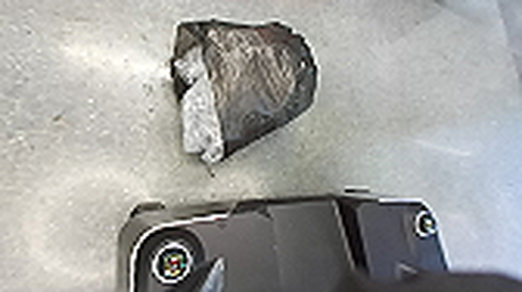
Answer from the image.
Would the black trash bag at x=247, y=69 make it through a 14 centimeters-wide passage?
no

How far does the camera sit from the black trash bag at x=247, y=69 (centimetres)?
58.7 centimeters

